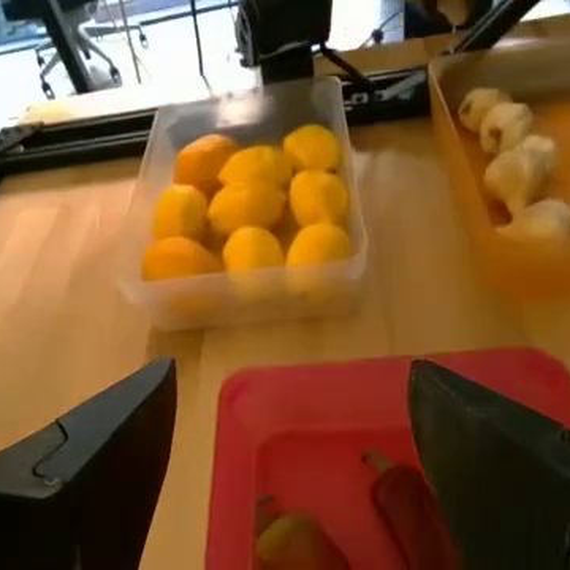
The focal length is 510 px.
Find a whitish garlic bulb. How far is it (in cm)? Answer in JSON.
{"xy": [505, 127], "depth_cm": 44.4}
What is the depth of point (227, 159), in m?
0.494
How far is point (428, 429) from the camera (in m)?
0.095
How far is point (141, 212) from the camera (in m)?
0.443
